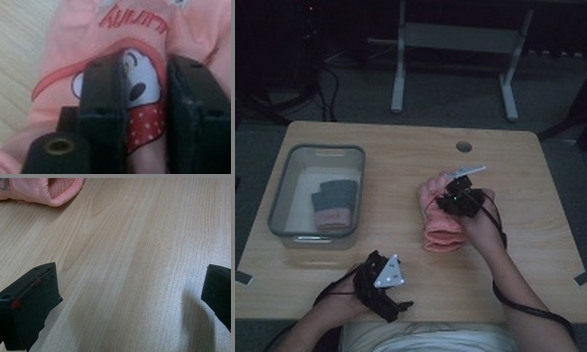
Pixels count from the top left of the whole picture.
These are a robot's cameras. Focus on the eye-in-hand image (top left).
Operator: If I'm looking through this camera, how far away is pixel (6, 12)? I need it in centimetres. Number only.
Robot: 20
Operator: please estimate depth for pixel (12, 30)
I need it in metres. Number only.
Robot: 0.19
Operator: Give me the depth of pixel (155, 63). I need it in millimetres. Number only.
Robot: 103
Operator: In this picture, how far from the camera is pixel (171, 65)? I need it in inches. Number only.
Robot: 4
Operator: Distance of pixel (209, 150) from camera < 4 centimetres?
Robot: no
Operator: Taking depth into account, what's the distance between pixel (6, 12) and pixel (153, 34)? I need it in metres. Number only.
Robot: 0.11
